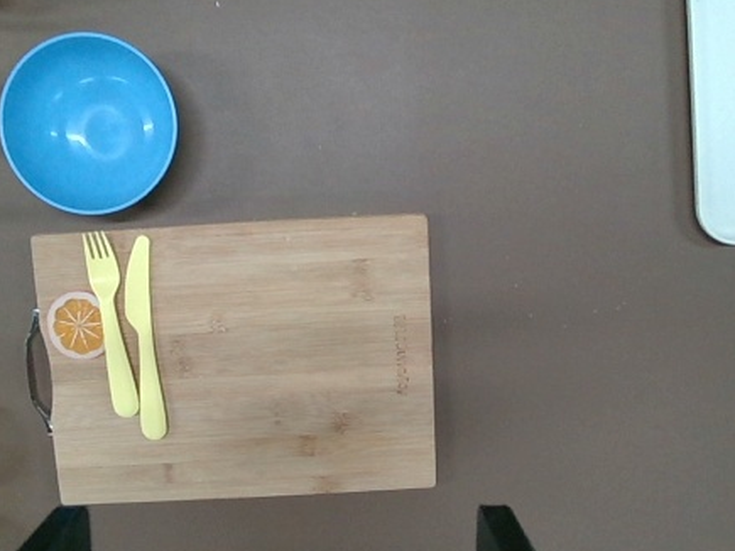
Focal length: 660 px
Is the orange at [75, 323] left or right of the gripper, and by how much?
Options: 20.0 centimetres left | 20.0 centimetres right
20.0 centimetres left
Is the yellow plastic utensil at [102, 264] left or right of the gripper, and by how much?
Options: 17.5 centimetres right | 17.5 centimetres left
17.5 centimetres left
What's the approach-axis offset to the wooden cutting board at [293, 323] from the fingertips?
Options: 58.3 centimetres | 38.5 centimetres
38.5 centimetres
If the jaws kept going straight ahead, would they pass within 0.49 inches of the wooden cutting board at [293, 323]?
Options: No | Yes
No
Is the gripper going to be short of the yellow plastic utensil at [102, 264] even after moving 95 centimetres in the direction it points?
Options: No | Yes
No
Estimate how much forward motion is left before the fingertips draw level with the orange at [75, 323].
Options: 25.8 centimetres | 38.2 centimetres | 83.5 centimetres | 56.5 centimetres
38.2 centimetres
